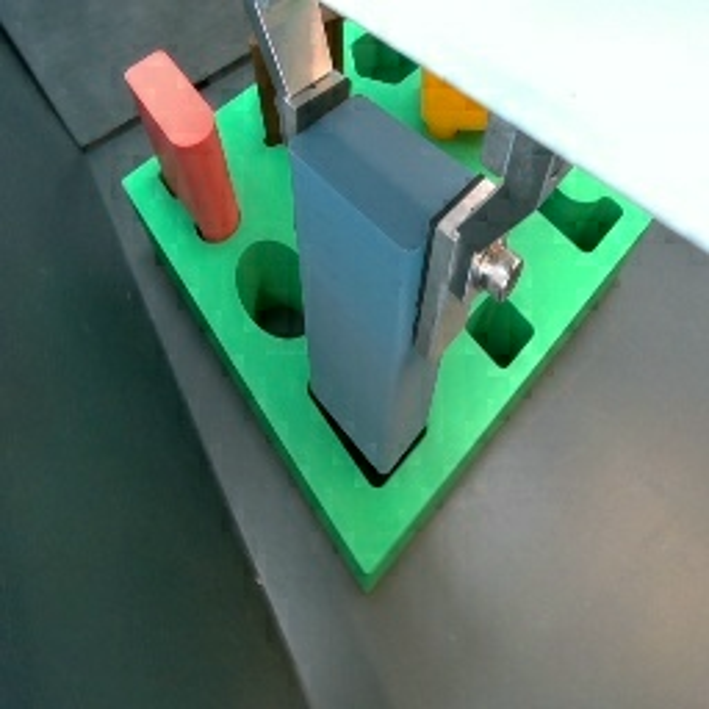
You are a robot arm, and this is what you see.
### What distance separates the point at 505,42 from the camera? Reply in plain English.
The estimated depth of the point at 505,42 from the camera is 7 centimeters.

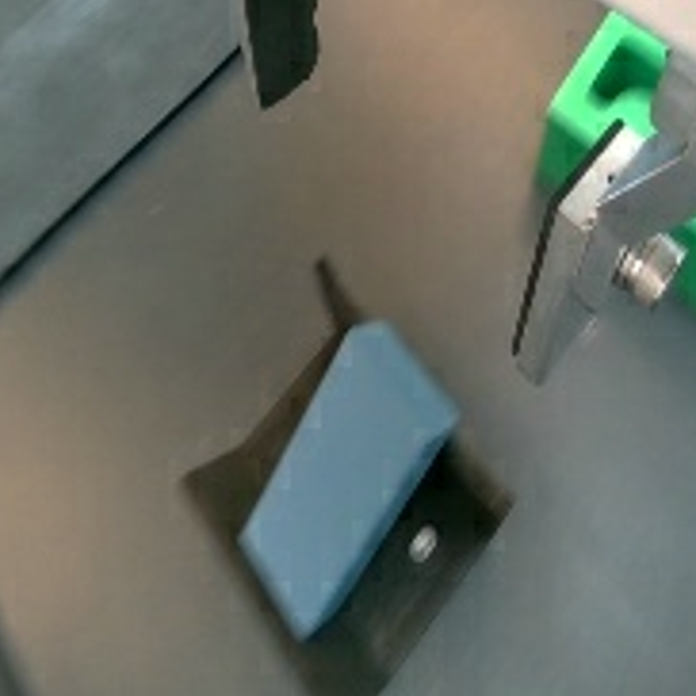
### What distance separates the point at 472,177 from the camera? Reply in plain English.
The estimated depth of the point at 472,177 from the camera is 37 centimeters.

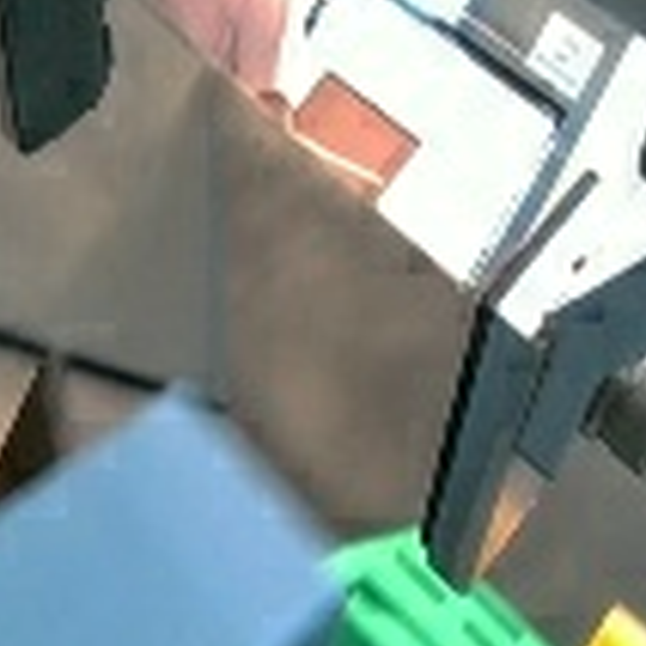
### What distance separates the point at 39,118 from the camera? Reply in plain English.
The estimated depth of the point at 39,118 from the camera is 16 centimeters.

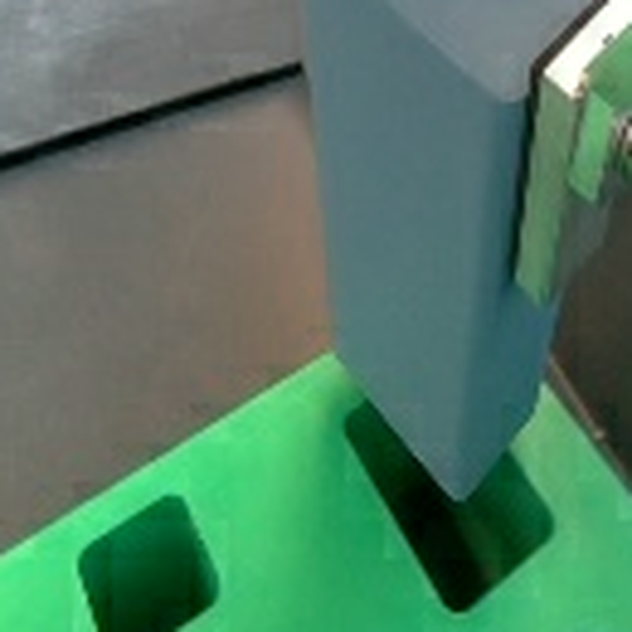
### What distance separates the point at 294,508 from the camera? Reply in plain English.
The estimated depth of the point at 294,508 from the camera is 20 centimeters.

